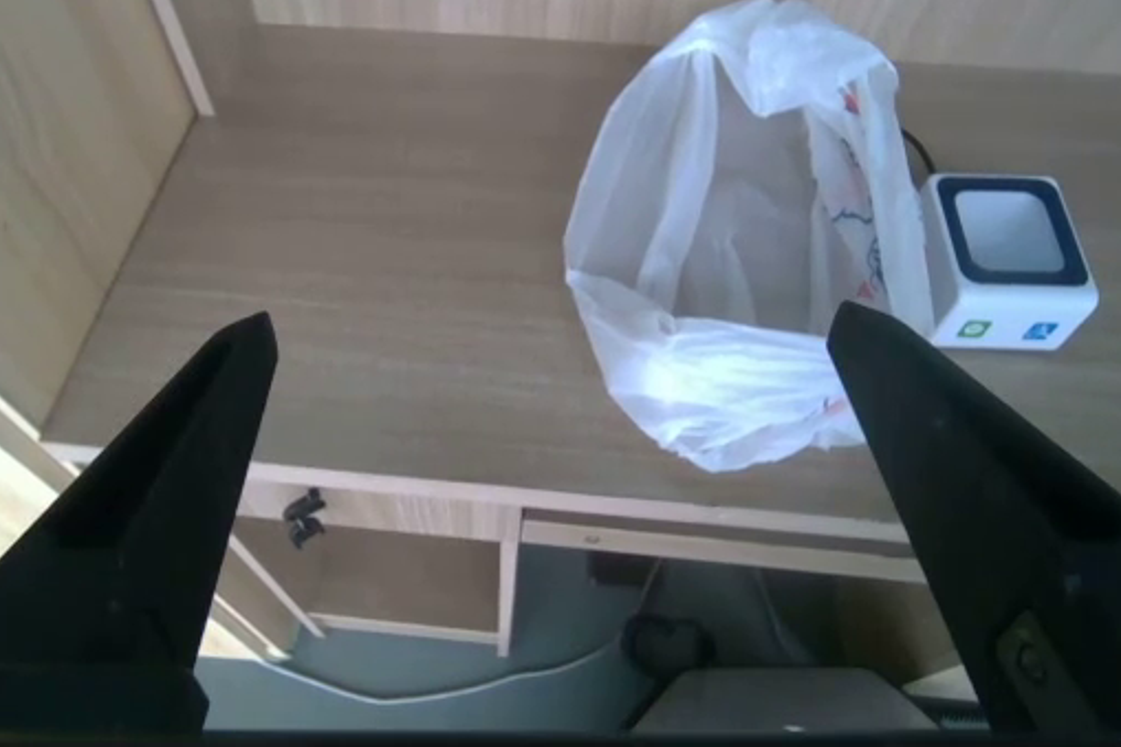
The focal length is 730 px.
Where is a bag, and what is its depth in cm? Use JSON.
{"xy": [743, 217], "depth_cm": 55.7}
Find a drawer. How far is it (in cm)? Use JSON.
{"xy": [406, 514], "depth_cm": 54.4}
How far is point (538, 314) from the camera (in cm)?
52.4
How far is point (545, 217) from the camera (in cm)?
57.7
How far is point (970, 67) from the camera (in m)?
0.684
